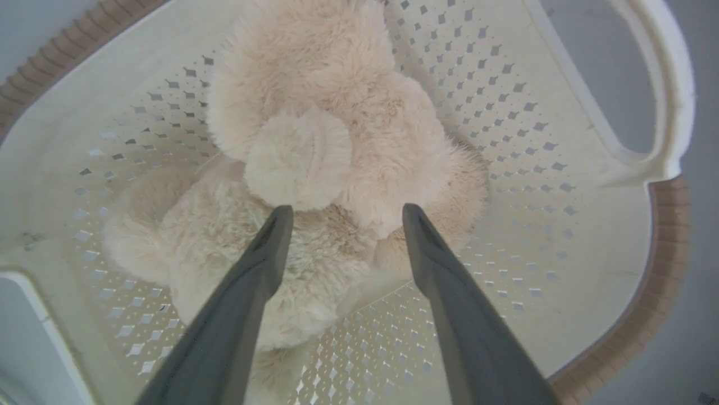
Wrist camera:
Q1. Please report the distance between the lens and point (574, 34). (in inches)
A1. 10.2

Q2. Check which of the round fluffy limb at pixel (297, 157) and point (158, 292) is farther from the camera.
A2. point (158, 292)

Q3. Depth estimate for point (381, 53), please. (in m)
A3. 0.155

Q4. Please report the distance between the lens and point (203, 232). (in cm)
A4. 13.7

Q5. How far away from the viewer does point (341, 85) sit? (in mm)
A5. 147

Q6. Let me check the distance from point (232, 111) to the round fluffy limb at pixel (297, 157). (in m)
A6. 0.048

